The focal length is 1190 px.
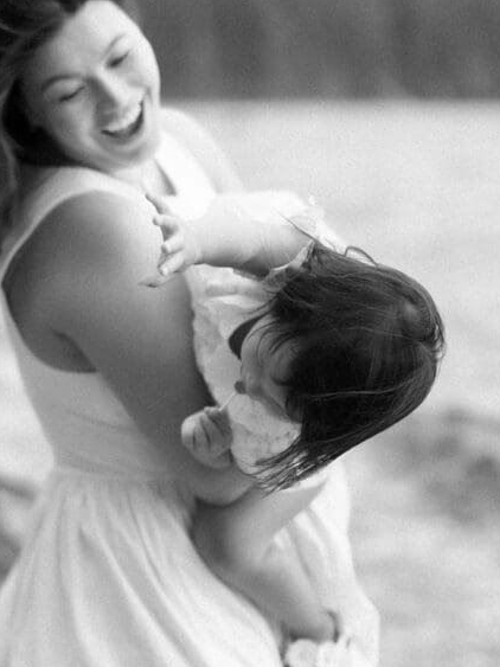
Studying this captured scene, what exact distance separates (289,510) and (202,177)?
0.63 metres

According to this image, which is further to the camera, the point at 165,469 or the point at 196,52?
the point at 196,52

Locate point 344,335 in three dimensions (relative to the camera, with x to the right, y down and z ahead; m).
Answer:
(0.12, 0.00, 1.59)

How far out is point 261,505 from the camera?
1889mm

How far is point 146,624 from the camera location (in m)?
1.89

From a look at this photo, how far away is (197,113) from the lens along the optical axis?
55903 millimetres

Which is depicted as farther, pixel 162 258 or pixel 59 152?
pixel 59 152

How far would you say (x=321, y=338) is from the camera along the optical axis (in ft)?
5.22

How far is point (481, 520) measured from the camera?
745 cm

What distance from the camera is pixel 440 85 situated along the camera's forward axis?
160 feet

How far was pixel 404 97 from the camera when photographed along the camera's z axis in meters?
52.3

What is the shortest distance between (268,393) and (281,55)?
5819 cm

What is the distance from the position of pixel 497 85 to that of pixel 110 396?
4248cm

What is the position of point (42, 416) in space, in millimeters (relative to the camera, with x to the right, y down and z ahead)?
(-367, 147, 2101)

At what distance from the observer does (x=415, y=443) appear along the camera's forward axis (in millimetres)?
8800

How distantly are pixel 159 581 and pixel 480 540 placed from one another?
5.38 meters

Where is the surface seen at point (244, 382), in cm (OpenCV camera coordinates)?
(-1, 7, 169)

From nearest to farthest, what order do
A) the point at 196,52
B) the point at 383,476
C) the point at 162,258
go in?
the point at 162,258 < the point at 383,476 < the point at 196,52

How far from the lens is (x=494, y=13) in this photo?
1509 inches

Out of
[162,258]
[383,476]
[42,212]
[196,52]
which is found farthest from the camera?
[196,52]

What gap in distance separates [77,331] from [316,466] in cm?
42

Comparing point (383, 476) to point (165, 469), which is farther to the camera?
point (383, 476)

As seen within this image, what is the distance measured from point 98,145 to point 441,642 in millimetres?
4258
